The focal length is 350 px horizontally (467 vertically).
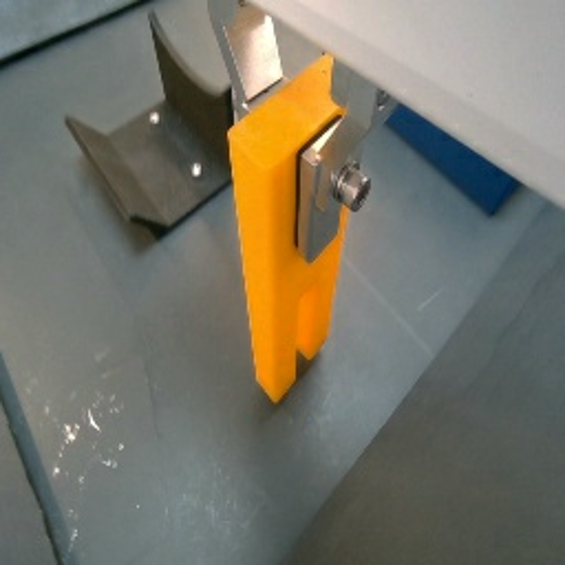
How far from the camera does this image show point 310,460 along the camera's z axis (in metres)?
0.227

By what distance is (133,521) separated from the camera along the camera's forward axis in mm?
210

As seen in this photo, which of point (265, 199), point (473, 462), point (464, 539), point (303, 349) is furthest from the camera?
point (303, 349)

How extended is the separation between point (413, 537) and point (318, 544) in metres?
0.054

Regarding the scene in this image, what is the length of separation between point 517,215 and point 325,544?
0.932ft

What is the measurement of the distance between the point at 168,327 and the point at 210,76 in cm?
24.9

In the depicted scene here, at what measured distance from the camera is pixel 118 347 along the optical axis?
258 mm

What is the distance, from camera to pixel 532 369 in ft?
0.642

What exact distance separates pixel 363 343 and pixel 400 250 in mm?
79

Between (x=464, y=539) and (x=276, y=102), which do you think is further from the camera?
(x=464, y=539)

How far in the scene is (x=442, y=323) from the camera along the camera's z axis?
0.888 ft

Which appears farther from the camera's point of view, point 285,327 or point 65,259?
point 65,259

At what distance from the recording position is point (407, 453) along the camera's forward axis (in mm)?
201

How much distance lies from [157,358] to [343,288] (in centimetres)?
15.1

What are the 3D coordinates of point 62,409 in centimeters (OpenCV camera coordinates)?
(-14.9, 6.7, 23.8)

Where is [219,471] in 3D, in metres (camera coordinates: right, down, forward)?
(-0.037, 0.092, 0.223)

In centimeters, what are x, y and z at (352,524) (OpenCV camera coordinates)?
(4.2, 10.0, 18.8)

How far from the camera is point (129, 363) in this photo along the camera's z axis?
0.253 meters

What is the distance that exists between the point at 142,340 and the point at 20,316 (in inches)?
3.92

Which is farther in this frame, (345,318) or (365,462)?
(345,318)

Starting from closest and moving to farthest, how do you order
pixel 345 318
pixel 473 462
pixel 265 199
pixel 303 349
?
pixel 265 199
pixel 473 462
pixel 303 349
pixel 345 318

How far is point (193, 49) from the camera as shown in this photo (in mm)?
425

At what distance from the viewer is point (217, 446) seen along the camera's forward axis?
0.229 metres
